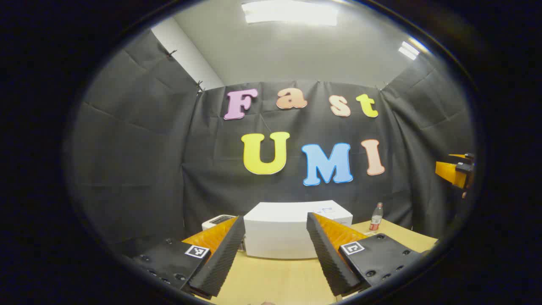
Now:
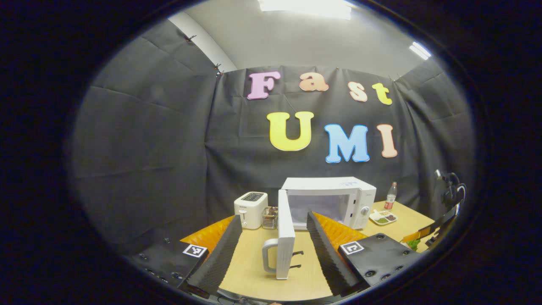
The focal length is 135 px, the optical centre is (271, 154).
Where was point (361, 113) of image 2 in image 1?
[343, 129]
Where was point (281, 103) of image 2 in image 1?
[257, 123]
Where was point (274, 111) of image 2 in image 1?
[249, 132]
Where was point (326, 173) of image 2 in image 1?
[303, 196]
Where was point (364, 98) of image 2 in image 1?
[346, 112]
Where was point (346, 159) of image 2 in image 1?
[326, 181]
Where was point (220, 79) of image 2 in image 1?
[200, 98]
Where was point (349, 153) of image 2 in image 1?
[330, 175]
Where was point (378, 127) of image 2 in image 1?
[362, 143]
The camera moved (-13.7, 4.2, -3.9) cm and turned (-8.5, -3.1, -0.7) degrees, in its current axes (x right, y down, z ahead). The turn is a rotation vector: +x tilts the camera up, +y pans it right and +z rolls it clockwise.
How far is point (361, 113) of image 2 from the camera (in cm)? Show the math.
In image 1: (343, 129)
Lens distortion: too large to triangulate
Estimated depth ≈ 91.3 cm
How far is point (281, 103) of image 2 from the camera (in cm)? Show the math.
In image 1: (257, 123)
Lens distortion: too large to triangulate
Estimated depth ≈ 102.9 cm
